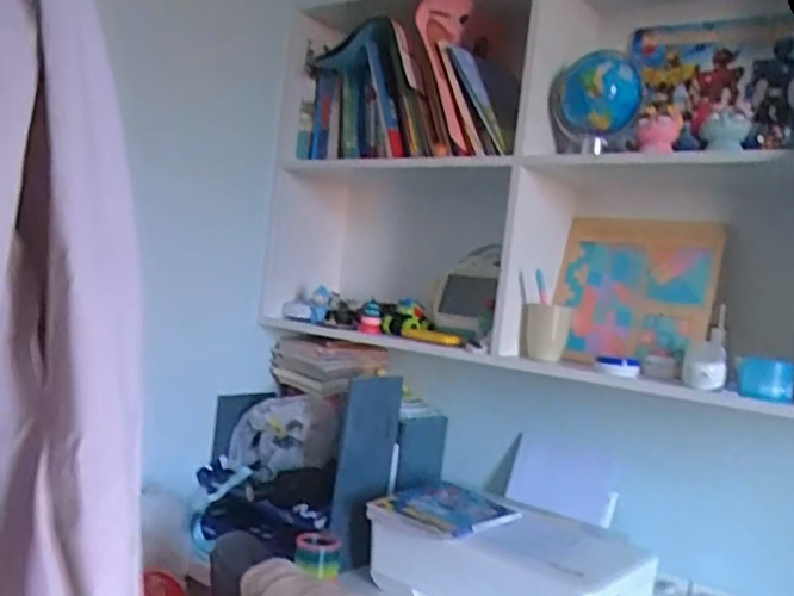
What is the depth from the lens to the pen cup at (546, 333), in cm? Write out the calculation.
Edges: (545, 303), (545, 362)
True size parallel to the image plane ~ 10.8 cm
Size in pixels = 362 - 303 = 59 px
Focal length ~ 740 px
Depth = focal length * true size / size in pixels = 740 * 10.8 / 59 = 135.5 cm
